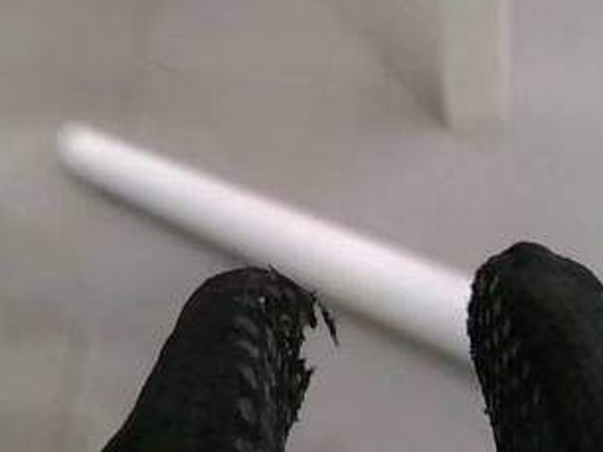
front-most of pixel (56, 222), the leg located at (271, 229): the leg located at (271, 229)
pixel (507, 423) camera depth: 3.3 inches
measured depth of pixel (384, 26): 17.8 inches
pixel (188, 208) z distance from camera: 15.8 inches
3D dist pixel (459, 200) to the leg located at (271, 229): 3.6 inches
